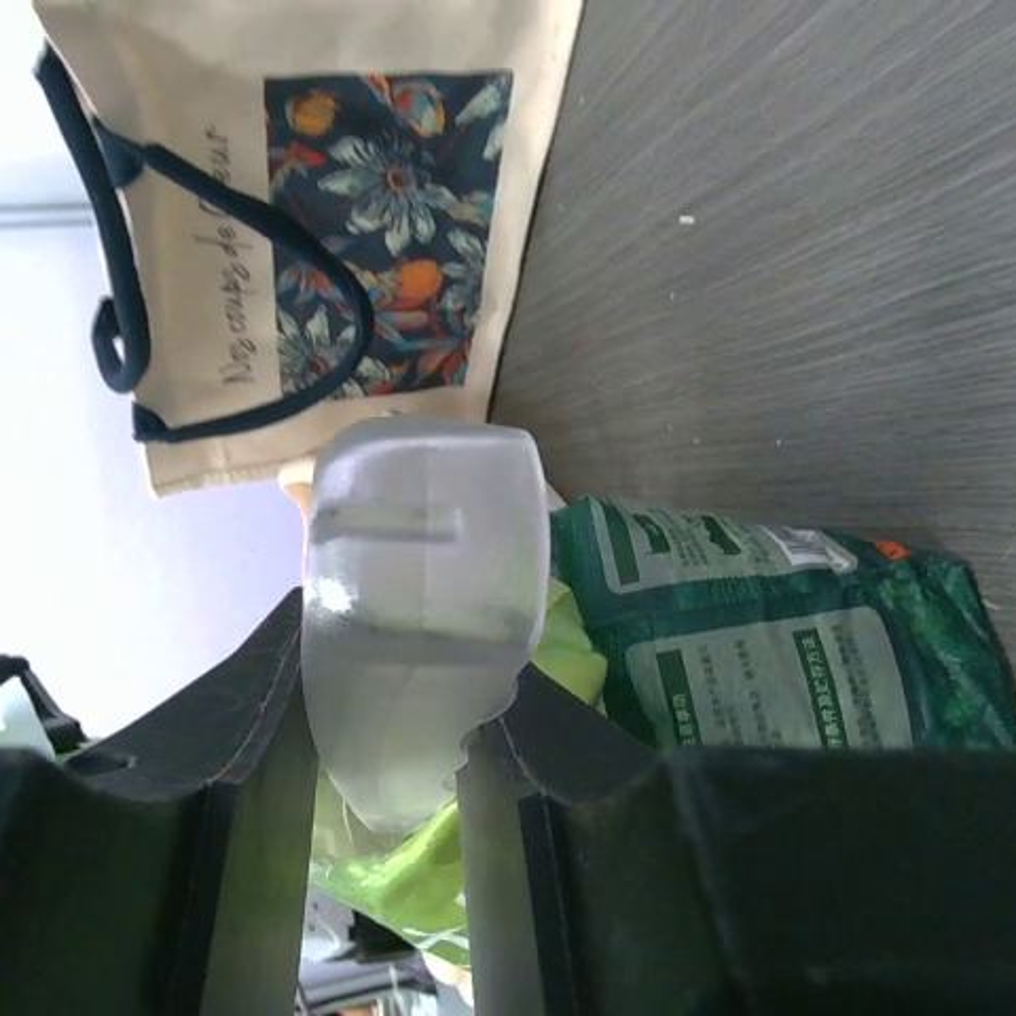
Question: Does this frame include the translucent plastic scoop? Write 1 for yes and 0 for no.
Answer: 1

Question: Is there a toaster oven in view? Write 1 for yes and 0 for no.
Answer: 0

